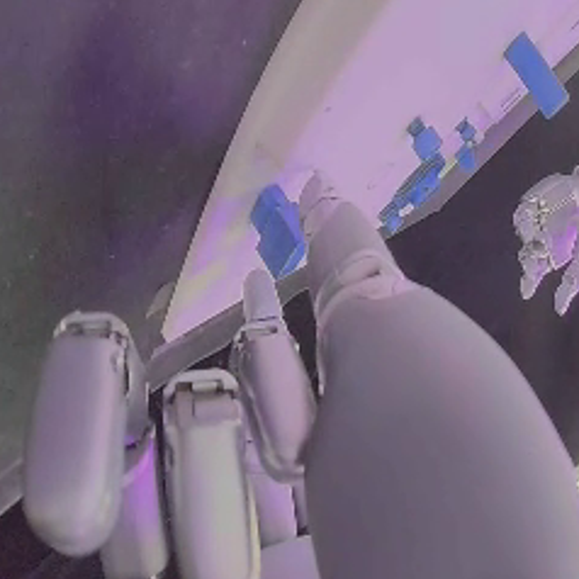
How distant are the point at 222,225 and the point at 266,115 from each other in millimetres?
47

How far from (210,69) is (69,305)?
7.5 cm

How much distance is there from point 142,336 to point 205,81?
118 mm

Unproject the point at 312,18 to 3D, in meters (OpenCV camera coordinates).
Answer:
(0.004, -0.056, 0.075)

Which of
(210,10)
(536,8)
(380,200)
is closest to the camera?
(210,10)

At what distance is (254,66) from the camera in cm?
8.3

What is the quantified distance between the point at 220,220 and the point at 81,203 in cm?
5.7

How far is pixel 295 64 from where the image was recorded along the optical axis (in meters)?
0.083

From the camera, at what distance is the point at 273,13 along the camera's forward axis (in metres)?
0.072

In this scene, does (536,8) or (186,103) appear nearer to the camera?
(186,103)

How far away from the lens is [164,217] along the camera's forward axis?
108 millimetres

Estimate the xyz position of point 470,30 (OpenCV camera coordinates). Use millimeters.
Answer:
(64, -82, 98)

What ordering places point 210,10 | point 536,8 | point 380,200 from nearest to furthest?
point 210,10, point 536,8, point 380,200

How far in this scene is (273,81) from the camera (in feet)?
0.286

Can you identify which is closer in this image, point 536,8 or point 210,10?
point 210,10

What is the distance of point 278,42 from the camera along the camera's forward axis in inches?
3.20

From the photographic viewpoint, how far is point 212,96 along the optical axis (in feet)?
0.270

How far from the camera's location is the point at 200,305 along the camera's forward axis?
0.601 feet

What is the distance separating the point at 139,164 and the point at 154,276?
5.4 cm

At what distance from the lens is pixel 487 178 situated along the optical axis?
2.346 ft

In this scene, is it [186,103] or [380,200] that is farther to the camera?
[380,200]

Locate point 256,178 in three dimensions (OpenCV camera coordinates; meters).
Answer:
(-0.012, -0.032, 0.119)

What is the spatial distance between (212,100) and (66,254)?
5.2 cm
